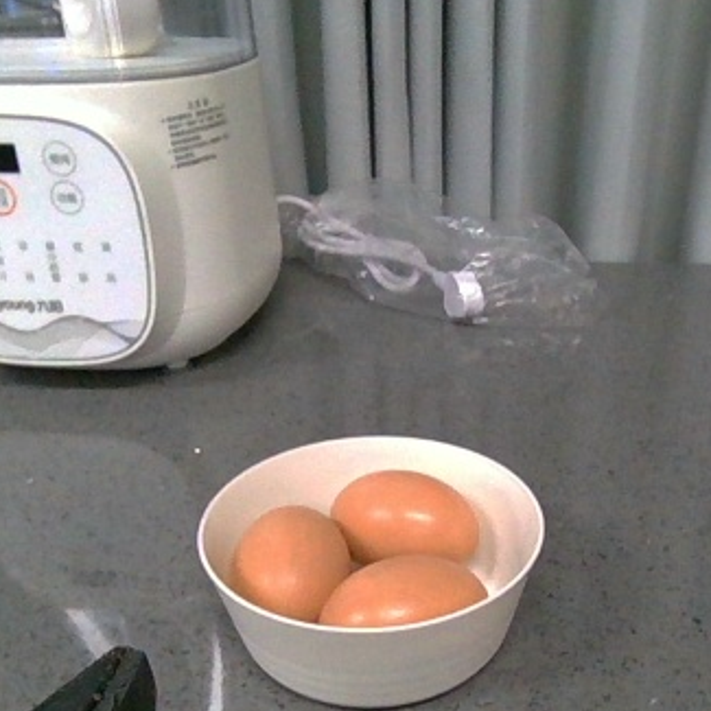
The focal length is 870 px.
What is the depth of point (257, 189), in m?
0.531
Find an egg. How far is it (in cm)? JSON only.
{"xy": [289, 554], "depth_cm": 29.7}
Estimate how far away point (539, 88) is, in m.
0.661
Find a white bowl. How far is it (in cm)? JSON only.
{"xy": [333, 663], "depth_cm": 26.7}
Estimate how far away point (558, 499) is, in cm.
40.0
